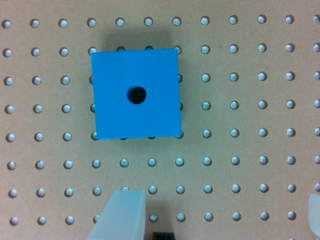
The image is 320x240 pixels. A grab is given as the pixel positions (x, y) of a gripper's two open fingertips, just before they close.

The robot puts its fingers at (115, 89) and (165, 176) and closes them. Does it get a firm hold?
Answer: No

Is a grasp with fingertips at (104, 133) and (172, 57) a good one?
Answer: No

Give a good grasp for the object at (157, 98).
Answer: [[87, 98], [189, 92]]

